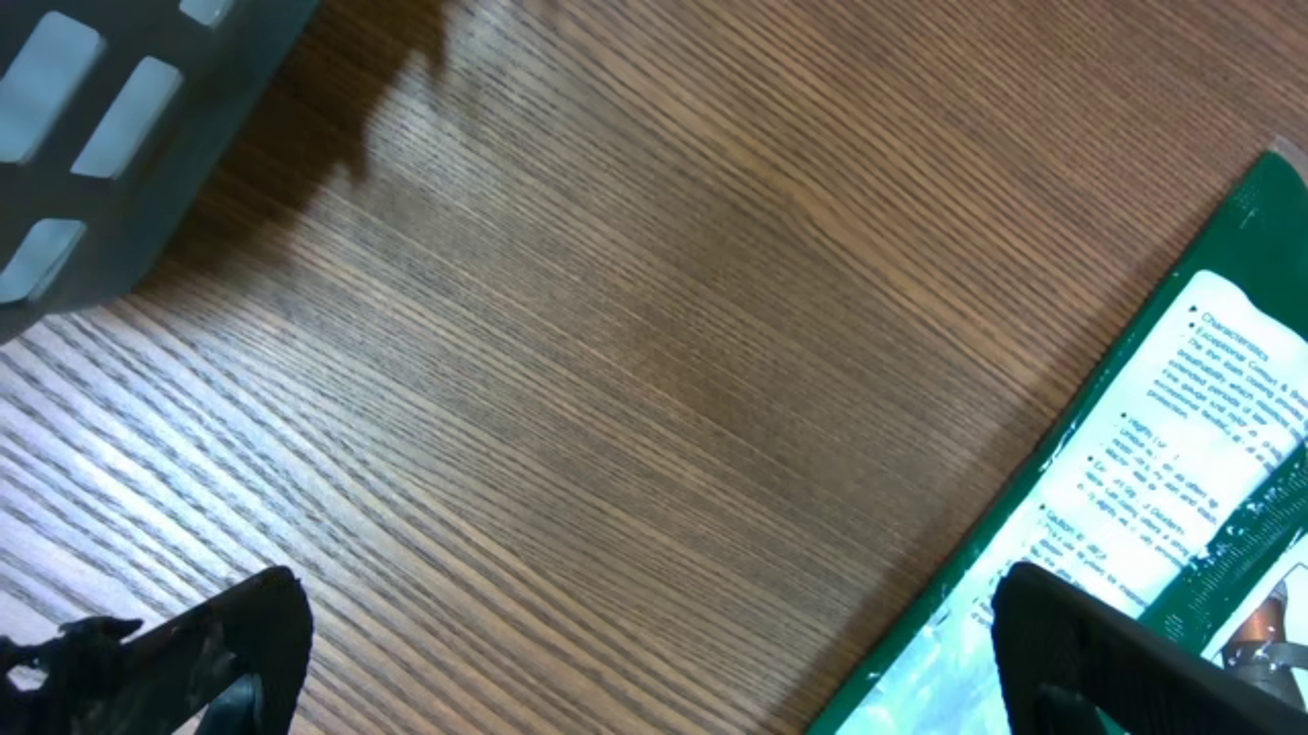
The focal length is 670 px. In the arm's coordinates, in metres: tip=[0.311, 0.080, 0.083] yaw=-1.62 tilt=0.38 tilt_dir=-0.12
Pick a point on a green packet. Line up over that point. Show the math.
Green packet: at (1151, 503)
Going straight down, the gripper lands at: (644, 463)
Error right in the picture ≈ 0.140 m
Error up in the picture ≈ -0.008 m
Picture right, in the arm's axes = (cos(yaw), sin(yaw)) = (cos(-1.62), sin(-1.62)) = (-0.049, -0.999)
Picture up, in the arm's axes = (-sin(yaw), cos(yaw)) = (0.999, -0.049)
Move = error right * picture right + error up * picture up = 0.140 * (-0.049, -0.999) + (-0.008) * (0.999, -0.049) = (-0.015, -0.139) m
Goal = tip + move = (0.311, 0.080) + (-0.015, -0.139) = (0.296, -0.059) m
Distance to move = sqrt((-0.015)^2 + (-0.139)^2) = 0.140 m
Lined up already (within 0.02 m)? 0.140 >= 0.02, so no
